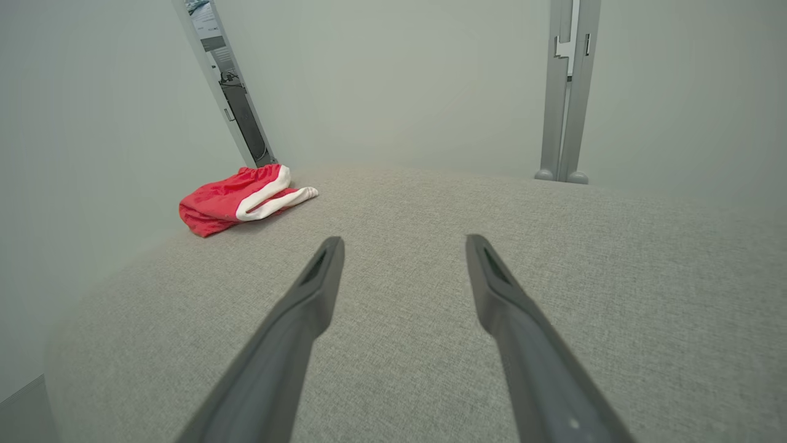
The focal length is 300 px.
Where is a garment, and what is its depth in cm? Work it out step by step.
Position in the image: (243, 197)
Edges: (182, 220), (290, 178)
Size in the image = sqrt((290 - 182)**2 + (220 - 178)**2) = 116 px
Real size ~ 16.4 cm
Distance from the camera = focal length * real size / size in the image = 300 * 16.4 / 116 = 42.4 cm
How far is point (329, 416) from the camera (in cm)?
18.4
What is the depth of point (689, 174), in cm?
53.2
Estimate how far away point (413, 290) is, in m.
0.25
